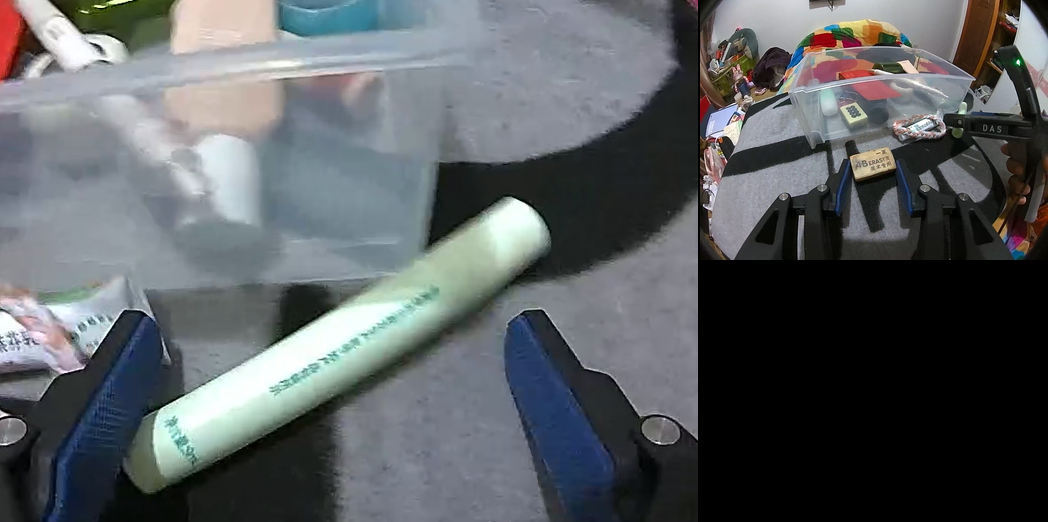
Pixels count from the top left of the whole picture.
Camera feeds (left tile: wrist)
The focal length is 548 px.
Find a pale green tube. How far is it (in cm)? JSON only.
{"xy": [340, 343], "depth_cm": 10.9}
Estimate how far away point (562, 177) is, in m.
0.141
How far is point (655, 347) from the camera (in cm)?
11.0
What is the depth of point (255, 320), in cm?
12.8
